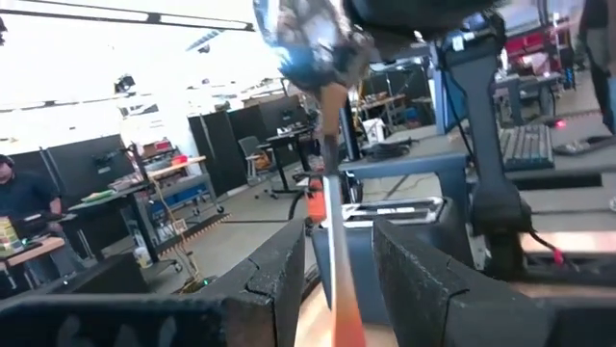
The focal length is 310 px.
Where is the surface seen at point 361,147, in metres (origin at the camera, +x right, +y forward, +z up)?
(0.200, 1.227, 0.113)

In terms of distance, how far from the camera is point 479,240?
0.556m

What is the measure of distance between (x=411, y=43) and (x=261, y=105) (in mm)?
5794

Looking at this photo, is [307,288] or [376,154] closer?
[307,288]

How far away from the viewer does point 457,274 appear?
66mm

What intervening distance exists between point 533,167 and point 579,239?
27.5 cm

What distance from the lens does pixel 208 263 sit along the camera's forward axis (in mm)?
3274

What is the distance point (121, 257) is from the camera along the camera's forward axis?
2354 mm

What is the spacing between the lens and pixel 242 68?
5.647 m

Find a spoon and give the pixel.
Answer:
(329,194)

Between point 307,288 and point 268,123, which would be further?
point 268,123

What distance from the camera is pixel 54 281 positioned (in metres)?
2.229

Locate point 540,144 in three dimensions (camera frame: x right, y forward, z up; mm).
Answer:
(644, 865, 91)

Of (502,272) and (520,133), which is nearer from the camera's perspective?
(502,272)

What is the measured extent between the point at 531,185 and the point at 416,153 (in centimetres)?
33.8

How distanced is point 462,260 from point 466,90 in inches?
10.08

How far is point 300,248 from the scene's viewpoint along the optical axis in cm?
8.6

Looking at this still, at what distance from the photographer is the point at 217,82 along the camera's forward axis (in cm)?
557.2
